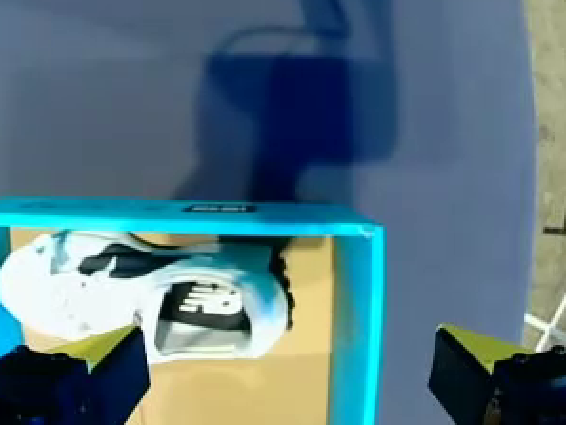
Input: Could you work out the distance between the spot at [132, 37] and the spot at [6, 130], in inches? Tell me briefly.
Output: I'd say 7.1 in.
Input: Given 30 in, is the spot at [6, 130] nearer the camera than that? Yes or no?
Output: yes
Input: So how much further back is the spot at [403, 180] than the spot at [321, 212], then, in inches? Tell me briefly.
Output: The spot at [403, 180] sits 2.9 in further back.
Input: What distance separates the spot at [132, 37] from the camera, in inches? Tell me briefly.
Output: Estimated at 14.4 in.
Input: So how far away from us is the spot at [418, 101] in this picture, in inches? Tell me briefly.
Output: Approximately 15.1 in.
